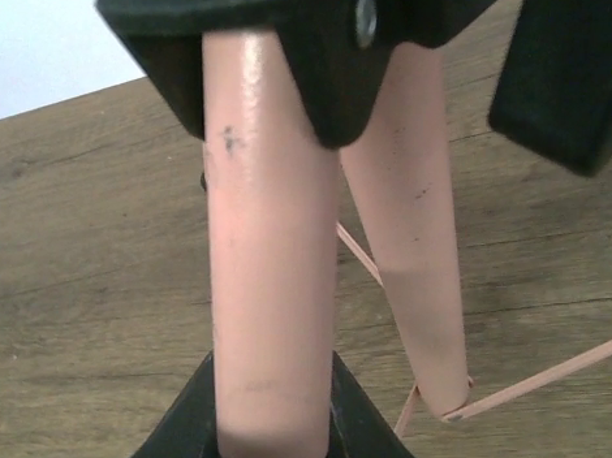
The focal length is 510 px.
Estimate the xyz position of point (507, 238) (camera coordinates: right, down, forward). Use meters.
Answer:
(0.111, 0.005, 0.293)

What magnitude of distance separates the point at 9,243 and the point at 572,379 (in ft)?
1.332

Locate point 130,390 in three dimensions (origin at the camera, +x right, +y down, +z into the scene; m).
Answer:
(-0.106, 0.098, 0.303)

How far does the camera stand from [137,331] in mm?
325

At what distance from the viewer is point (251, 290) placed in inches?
2.35

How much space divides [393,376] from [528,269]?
91 mm

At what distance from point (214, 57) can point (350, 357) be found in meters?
0.245

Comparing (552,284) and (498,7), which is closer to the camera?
(552,284)

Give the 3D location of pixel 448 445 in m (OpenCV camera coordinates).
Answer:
(0.065, 0.100, 0.246)

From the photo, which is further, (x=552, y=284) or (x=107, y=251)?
(x=107, y=251)

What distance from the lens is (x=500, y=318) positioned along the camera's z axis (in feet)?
0.887

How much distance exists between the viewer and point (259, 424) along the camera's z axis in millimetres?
64

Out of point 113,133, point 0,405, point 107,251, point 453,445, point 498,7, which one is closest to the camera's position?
point 453,445

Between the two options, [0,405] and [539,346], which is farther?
[0,405]

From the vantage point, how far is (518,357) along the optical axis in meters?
0.258

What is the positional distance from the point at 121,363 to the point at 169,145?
18.6 cm

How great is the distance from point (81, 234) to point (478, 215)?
0.290 metres

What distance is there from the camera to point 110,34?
0.446 meters

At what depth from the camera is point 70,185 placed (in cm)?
42.5

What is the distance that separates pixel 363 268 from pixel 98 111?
0.322 metres

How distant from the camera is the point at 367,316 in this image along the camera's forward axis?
289 mm

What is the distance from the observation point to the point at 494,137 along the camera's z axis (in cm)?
33.2

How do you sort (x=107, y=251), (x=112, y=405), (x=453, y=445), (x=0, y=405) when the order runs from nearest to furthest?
(x=453, y=445) < (x=112, y=405) < (x=0, y=405) < (x=107, y=251)
